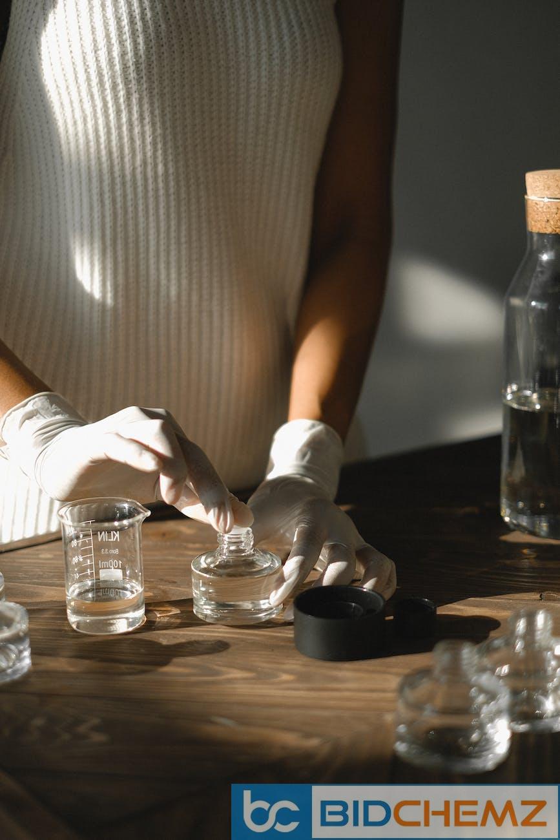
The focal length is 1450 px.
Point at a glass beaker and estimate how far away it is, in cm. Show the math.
Pixel: (103, 565)
Endpoints: (100, 499), (106, 632)
Size in the image = √((106 − 100)² + (632 − 499)²) = 133 px
Real size ≈ 7.1 cm
Distance from the camera = focal length × real size / size in the image = 1450 × 7.1 / 133 = 77.4 cm
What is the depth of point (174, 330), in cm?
103.0
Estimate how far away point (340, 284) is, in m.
1.073
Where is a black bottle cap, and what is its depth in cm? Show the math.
Pixel: (339, 622)
Endpoints: (294, 621), (383, 624)
Size in the image = √((383 − 294)² + (624 − 621)²) = 89 px
Real size ≈ 4.5 cm
Distance from the camera = focal length × real size / size in the image = 1450 × 4.5 / 89 = 73.3 cm
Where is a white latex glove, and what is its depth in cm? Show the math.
Pixel: (312, 514)
Endpoints: (279, 428), (341, 583)
Size in the image = √((341 − 279)² + (583 − 428)²) = 167 px
Real size ≈ 10.0 cm
Distance from the camera = focal length × real size / size in the image = 1450 × 10.0 / 167 = 86.8 cm
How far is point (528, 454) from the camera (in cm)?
90.2
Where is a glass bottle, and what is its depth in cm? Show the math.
Pixel: (453, 713)
Endpoints: (445, 641), (458, 772)
Size in the image = √((458 − 445)² + (772 − 641)²) = 132 px
Real size ≈ 6.0 cm
Distance from the camera = focal length × real size / size in the image = 1450 × 6.0 / 132 = 65.9 cm
